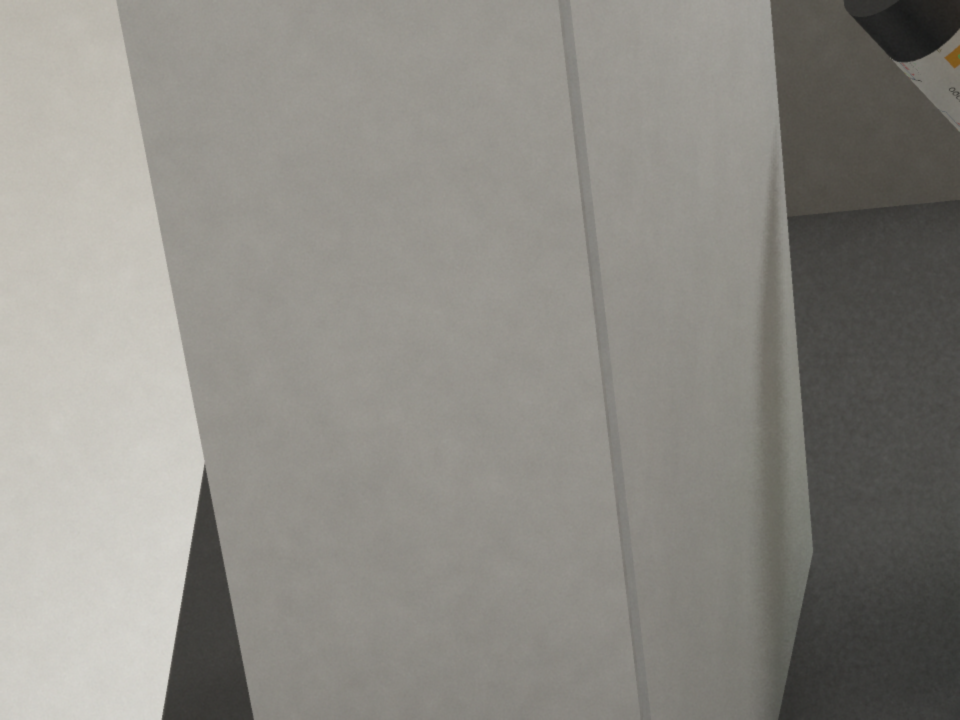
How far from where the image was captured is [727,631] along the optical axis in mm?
1594

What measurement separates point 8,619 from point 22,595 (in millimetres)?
41

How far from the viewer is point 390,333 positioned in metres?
1.305

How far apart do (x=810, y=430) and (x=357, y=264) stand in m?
0.790

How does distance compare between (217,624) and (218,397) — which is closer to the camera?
(218,397)

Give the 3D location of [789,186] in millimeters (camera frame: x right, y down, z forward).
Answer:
(225, -126, 2276)

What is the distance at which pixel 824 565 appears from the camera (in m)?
1.896

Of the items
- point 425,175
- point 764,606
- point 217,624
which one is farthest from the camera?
point 217,624

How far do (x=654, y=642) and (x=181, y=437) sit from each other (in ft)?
6.435

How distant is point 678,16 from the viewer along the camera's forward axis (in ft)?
4.750

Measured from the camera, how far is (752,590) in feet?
5.494

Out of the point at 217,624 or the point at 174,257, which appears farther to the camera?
the point at 217,624

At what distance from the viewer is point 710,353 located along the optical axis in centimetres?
153.9

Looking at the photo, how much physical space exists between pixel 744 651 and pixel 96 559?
1.571m

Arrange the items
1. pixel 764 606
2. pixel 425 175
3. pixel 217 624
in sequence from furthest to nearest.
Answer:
pixel 217 624, pixel 764 606, pixel 425 175

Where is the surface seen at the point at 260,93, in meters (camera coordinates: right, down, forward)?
(-0.088, -0.107, 1.259)

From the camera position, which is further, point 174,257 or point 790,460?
point 790,460

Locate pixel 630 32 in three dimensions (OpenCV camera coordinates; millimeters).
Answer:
(64, -140, 1335)

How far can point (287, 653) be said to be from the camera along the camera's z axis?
1405mm

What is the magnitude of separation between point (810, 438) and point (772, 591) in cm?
29.2

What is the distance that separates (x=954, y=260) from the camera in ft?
7.226

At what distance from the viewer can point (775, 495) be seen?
175.5 cm

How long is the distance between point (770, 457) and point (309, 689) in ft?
1.353
